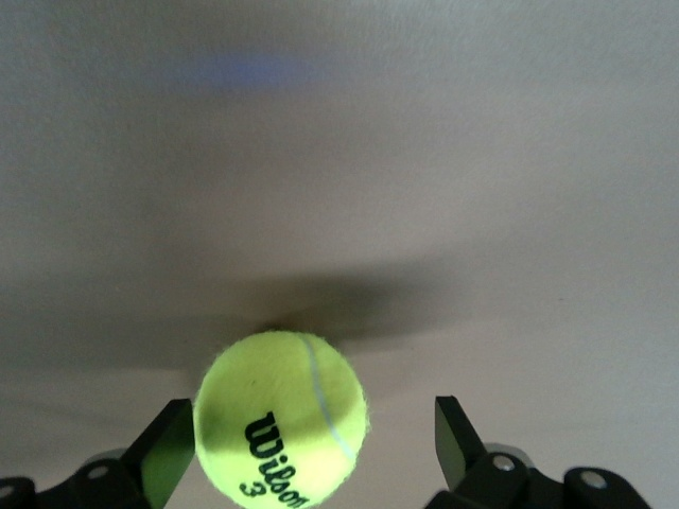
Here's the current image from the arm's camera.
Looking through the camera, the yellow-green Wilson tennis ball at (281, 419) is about 13.6 cm away.
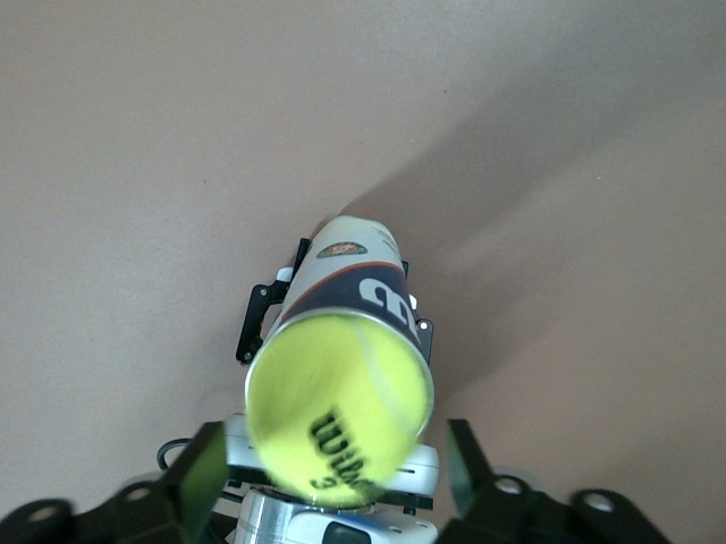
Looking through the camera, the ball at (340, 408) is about 13.4 cm away.
